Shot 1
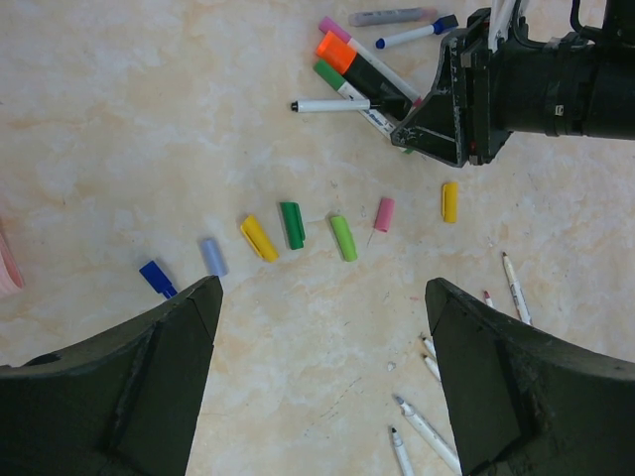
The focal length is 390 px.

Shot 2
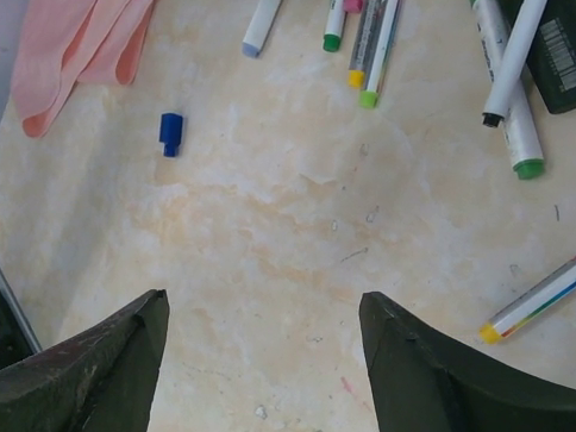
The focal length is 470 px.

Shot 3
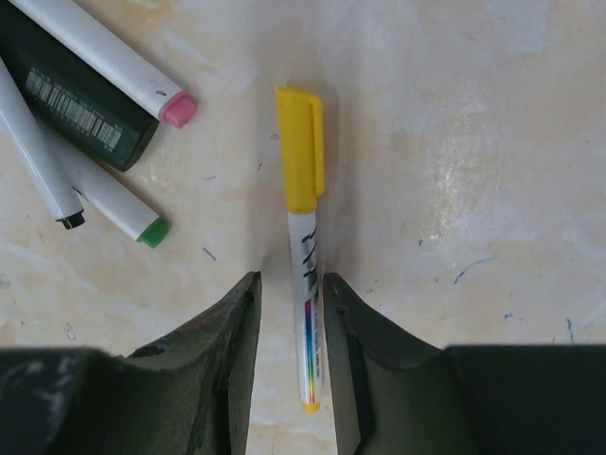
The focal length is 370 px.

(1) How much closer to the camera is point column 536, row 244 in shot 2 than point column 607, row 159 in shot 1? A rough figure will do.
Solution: 0.29 meters.
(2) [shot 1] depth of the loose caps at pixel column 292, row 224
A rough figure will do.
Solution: ~0.33 meters.
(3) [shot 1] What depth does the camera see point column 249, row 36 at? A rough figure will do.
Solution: ~0.33 meters.
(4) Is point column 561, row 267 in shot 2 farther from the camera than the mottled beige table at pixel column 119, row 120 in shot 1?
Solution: No.
